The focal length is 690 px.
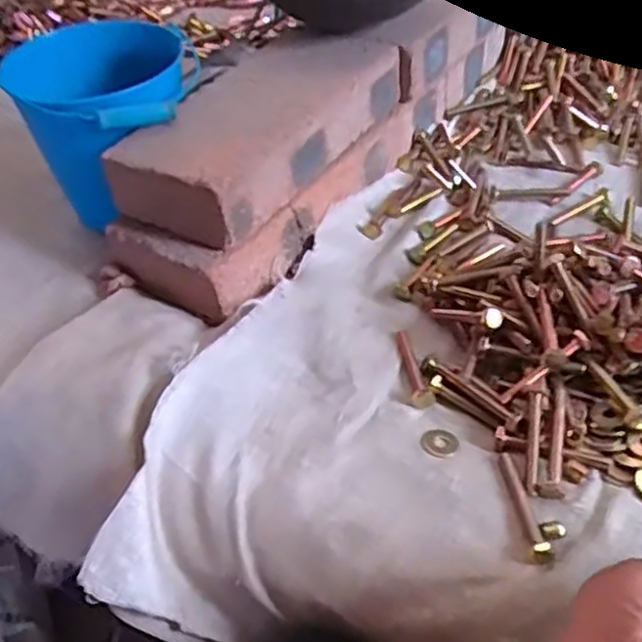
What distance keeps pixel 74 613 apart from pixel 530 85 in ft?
2.60

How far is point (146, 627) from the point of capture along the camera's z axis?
38.3 centimetres

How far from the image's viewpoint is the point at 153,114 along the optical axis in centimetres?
49.2

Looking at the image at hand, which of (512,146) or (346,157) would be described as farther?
(512,146)

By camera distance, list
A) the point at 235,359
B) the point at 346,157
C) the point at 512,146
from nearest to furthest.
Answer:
1. the point at 235,359
2. the point at 346,157
3. the point at 512,146

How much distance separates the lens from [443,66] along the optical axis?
24.30 inches

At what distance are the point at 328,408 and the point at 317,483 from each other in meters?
0.05

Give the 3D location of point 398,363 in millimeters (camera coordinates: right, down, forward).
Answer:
(51, 28, 456)

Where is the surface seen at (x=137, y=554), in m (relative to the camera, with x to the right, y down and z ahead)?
(-0.101, 0.128, 0.378)

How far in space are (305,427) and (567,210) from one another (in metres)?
0.30

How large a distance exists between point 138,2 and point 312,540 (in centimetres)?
79.2

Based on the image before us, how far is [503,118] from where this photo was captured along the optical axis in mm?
643

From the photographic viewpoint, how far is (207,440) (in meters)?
0.41

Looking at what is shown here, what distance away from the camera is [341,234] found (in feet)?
1.77

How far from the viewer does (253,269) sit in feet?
1.59

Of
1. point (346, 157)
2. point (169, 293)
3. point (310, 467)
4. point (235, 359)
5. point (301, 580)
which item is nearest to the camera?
point (301, 580)

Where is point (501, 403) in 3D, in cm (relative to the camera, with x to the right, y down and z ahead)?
(11.0, 5.0, 41.8)

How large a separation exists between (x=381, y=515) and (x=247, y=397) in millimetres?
112

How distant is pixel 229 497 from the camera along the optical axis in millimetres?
398

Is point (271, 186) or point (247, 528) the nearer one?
point (247, 528)

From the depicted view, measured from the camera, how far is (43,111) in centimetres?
47.9

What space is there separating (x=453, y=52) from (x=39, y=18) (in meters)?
0.51

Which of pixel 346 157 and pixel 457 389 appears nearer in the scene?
pixel 457 389
